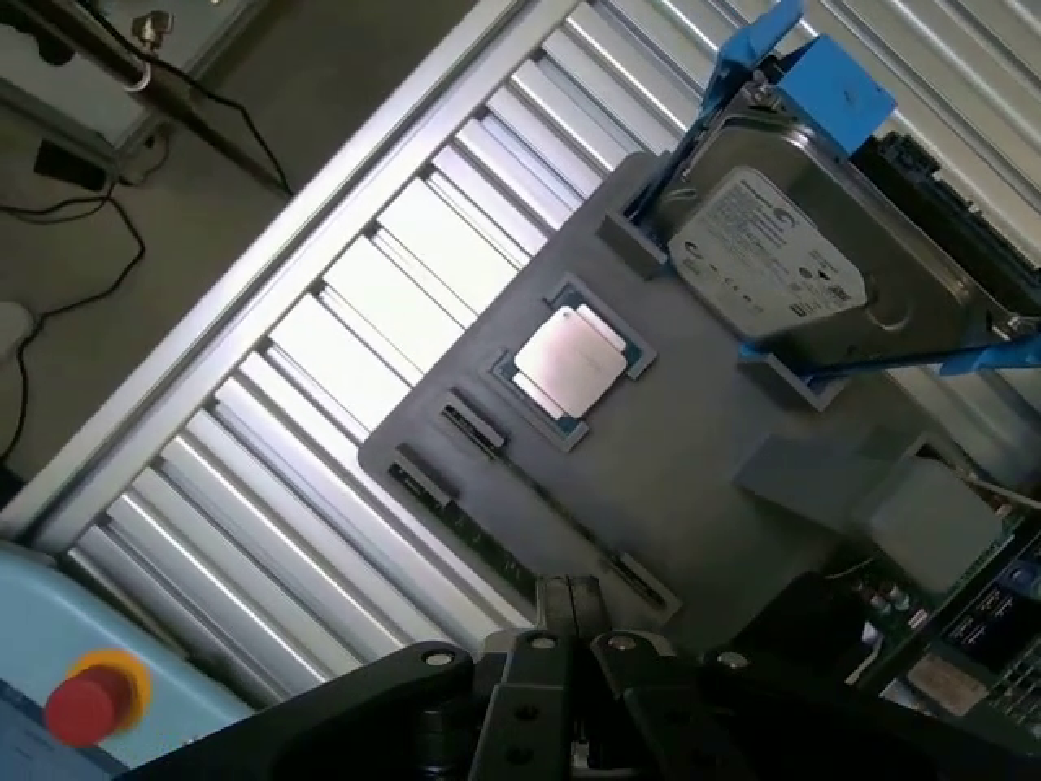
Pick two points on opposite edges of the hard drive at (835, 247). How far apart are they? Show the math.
Physical size ≈ 9.9 cm
Edge pixels: (708, 126), (945, 352)
Apparent size = √((945 - 708)² + (352 - 126)²) = 327 px
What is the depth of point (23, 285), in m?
1.205
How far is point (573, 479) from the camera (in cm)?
31.2
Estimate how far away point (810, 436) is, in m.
0.311
